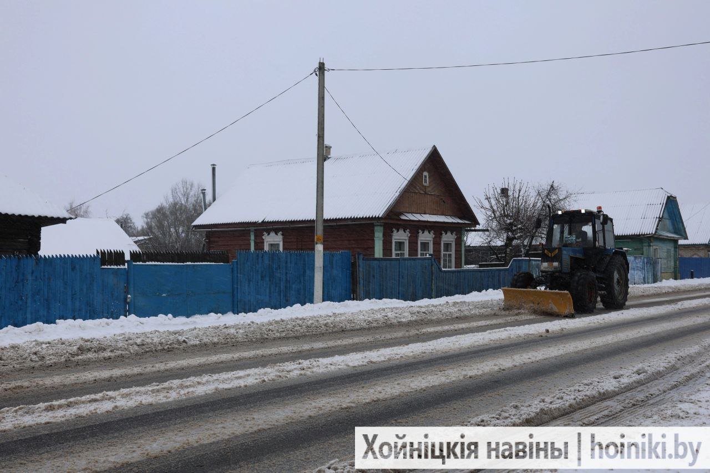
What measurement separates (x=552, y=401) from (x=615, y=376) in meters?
1.80

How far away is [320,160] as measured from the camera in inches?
647

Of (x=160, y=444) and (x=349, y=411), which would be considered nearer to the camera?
(x=160, y=444)

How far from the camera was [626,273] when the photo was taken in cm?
1852

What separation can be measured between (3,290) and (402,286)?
11597 millimetres

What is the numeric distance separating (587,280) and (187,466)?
1412 centimetres

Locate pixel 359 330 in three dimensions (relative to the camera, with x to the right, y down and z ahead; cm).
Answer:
(11, 211, 1301)

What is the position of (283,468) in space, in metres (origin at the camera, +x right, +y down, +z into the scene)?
(-0.56, 1.81, 4.51)

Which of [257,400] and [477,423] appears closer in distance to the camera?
[477,423]

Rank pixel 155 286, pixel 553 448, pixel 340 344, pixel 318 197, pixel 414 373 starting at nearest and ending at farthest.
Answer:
pixel 553 448 < pixel 414 373 < pixel 340 344 < pixel 155 286 < pixel 318 197

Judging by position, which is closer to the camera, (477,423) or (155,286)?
(477,423)

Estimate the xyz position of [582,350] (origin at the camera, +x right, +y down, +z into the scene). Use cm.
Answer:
(387, 194, 988)

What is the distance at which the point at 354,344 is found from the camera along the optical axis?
10695 millimetres

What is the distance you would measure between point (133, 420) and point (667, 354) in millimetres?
8032

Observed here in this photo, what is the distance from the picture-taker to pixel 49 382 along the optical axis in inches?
299

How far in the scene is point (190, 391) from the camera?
271 inches

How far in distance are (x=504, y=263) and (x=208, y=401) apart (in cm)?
2345

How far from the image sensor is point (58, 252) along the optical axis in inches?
1416

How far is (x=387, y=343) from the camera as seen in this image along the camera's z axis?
10.9 meters

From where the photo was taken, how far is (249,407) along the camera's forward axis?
6199mm

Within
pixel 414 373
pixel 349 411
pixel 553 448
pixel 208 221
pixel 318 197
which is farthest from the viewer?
pixel 208 221

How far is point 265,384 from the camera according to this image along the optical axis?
728 centimetres

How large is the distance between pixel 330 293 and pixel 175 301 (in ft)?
16.5
